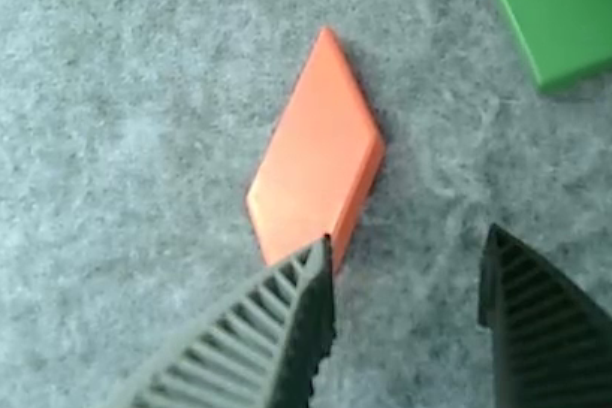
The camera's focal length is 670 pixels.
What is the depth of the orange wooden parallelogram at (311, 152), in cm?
14.8
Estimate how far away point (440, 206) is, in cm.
14.5
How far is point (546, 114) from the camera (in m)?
0.15
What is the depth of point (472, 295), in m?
0.14
